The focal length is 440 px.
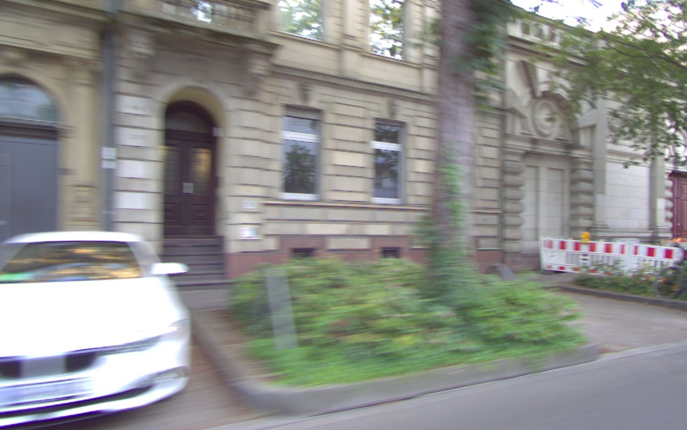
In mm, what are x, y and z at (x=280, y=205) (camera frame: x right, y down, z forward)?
(-1470, -222, 10142)

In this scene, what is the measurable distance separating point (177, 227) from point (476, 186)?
853 cm

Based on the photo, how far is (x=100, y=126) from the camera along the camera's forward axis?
860 centimetres

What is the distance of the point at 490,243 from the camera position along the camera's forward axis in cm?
1331

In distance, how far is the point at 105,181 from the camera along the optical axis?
8.51 metres

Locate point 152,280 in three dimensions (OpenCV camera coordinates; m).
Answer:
(-2.01, 0.67, 4.58)

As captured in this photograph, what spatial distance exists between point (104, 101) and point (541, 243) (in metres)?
12.5

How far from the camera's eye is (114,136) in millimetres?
8453

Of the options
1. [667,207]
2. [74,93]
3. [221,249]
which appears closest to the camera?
[74,93]

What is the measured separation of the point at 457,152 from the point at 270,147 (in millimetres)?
5862

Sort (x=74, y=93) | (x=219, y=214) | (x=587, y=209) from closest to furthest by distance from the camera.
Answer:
(x=74, y=93) < (x=219, y=214) < (x=587, y=209)

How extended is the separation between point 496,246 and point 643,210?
26.7 feet

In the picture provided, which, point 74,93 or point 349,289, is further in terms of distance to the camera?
point 74,93

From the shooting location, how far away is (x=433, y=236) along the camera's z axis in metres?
5.10

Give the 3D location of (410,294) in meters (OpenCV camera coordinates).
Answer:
(0.81, 0.92, 5.25)

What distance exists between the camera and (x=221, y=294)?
27.0ft

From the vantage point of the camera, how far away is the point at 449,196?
16.6 feet

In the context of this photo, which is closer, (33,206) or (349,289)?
(349,289)

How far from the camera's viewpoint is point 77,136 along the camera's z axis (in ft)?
26.6

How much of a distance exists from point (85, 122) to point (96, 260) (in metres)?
3.56

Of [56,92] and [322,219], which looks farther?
[322,219]

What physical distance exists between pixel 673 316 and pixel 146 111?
34.7ft

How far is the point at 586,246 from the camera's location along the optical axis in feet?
41.6
